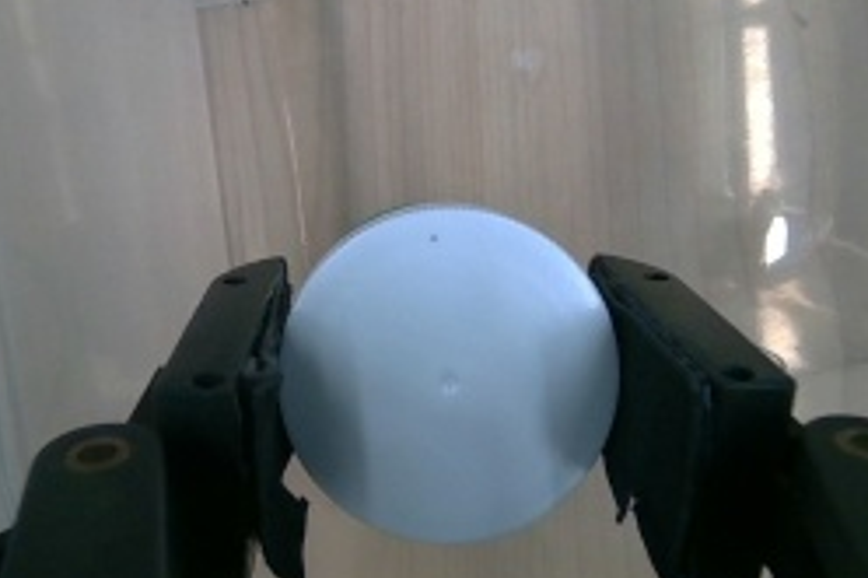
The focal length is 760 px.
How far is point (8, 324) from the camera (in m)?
0.173
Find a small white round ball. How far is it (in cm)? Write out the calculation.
Position in the image: (442, 373)
Opposite edges: (449, 208), (449, 541)
Size in pixels = 541 − 208 = 333 px
Real size ≈ 3.9 cm
Depth = focal length × real size ÷ size in pixels = 760 × 3.9 ÷ 333 = 8.9 cm
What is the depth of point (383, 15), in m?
0.157
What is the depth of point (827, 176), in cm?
15.8
